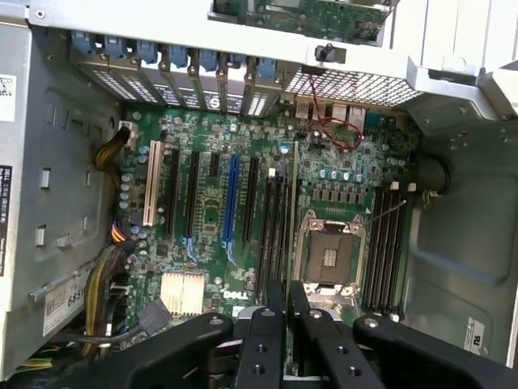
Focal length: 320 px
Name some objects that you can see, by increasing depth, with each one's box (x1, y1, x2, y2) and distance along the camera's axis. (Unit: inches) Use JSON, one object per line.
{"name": "green circuit board", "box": [217, 0, 389, 41], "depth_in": 12.0}
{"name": "black memory slot", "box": [165, 149, 180, 237], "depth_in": 13.1}
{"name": "black cable connector", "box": [53, 298, 172, 344], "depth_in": 13.2}
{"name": "black memory slot", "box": [209, 153, 220, 177], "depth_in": 13.2}
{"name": "red wire", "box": [308, 75, 363, 151], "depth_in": 13.2}
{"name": "black memory slot", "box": [184, 152, 200, 237], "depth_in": 13.3}
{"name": "blue expansion slot", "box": [222, 154, 240, 265], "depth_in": 13.3}
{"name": "black memory slot", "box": [242, 158, 259, 242], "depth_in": 13.4}
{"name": "green circuit board", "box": [117, 105, 419, 325], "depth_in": 13.6}
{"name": "black memory slot", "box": [254, 178, 274, 303], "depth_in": 13.6}
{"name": "black memory slot", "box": [265, 177, 284, 280], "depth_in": 13.7}
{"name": "black memory slot", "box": [388, 204, 408, 304], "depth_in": 14.2}
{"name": "black memory slot", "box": [372, 192, 393, 310], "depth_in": 14.2}
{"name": "black memory slot", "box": [362, 188, 384, 310], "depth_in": 14.2}

